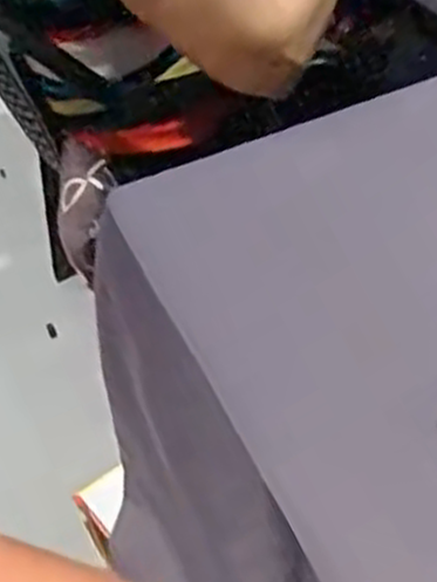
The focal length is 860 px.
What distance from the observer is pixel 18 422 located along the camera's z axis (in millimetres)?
1253

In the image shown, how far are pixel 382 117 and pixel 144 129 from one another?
29.5 centimetres

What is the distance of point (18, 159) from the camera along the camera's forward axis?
157.4 cm

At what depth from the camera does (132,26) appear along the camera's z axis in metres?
0.728

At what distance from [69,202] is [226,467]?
0.293m

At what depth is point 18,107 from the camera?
2.761 ft

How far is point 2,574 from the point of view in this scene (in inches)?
13.64

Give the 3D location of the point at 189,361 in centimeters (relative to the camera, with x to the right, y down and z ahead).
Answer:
(-2.2, 5.5, 68.1)

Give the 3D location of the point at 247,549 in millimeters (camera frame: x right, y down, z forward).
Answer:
(25, 213, 710)

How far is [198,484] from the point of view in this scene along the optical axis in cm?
71.4

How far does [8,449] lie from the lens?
4.099ft

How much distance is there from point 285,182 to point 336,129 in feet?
0.183

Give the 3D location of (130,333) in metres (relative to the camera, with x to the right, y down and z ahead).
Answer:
(-0.066, 0.032, 0.671)

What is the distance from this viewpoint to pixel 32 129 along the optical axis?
0.867 metres

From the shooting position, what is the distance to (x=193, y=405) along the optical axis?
0.698 metres
